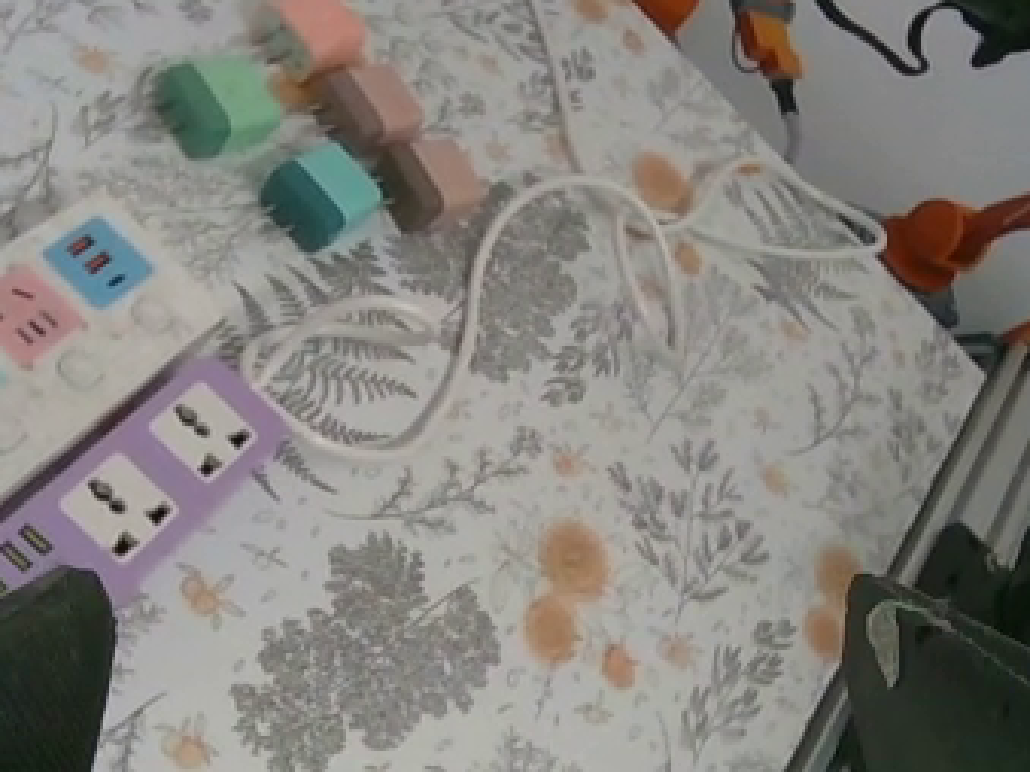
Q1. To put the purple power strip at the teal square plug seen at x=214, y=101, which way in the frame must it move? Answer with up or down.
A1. up

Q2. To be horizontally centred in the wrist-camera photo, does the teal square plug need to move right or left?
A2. right

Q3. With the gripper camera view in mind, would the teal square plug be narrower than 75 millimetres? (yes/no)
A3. yes

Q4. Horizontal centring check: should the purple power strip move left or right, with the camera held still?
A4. right

